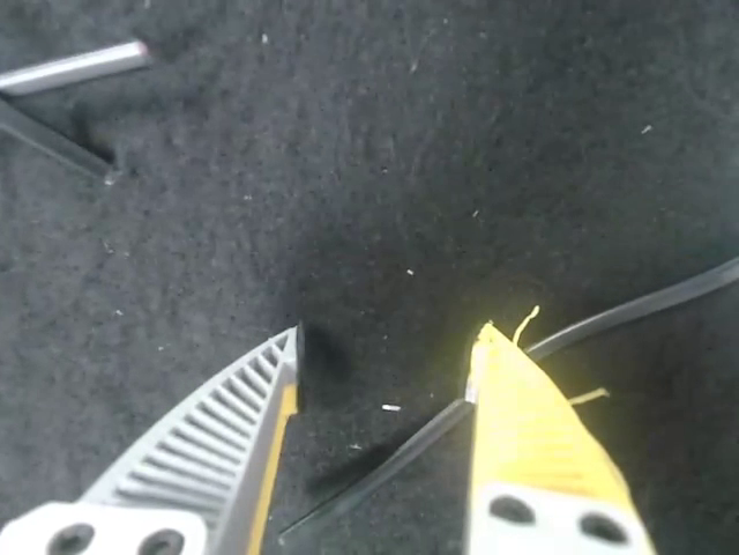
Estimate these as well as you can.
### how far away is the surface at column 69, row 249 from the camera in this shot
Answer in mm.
119

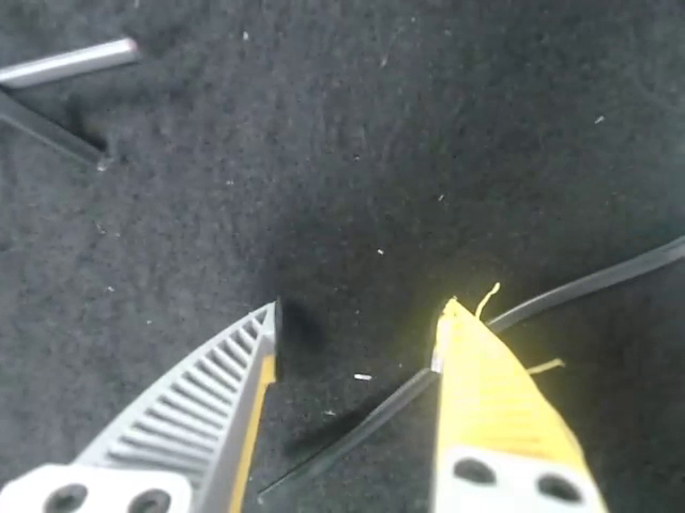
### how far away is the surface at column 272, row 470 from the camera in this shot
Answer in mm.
131

